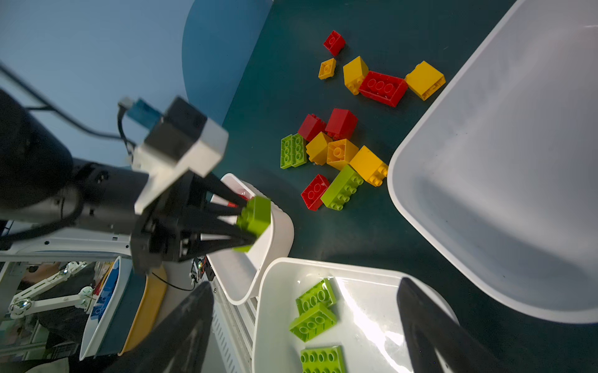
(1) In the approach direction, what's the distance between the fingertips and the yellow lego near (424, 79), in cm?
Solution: I'd say 23.1 cm.
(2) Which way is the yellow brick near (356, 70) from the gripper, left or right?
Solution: For the yellow brick near (356, 70), it's right.
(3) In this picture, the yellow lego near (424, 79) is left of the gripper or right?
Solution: The yellow lego near (424, 79)? right.
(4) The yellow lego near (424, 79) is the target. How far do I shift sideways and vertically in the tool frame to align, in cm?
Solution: It's 16.5 cm right and 6.5 cm up.
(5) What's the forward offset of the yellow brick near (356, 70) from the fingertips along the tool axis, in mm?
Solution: 309 mm forward.
